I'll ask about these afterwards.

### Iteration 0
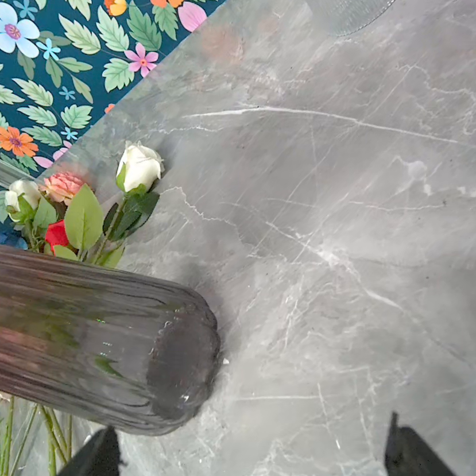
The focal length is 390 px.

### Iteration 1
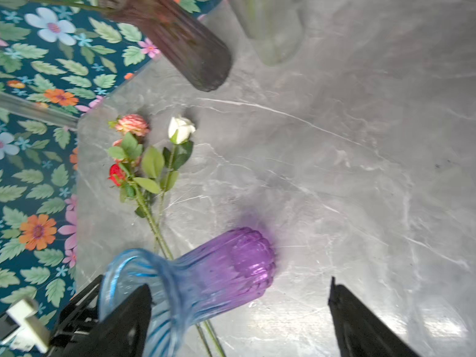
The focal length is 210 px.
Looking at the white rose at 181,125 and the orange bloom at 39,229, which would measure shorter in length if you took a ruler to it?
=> white rose
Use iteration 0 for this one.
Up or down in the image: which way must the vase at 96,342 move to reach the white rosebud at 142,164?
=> up
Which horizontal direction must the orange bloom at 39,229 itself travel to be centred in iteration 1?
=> right
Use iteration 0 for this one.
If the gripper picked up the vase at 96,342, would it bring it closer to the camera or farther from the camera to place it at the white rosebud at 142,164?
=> farther
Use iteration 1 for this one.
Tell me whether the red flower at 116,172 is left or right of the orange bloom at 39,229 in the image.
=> right
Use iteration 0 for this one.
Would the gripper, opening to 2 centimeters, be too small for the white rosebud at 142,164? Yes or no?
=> yes
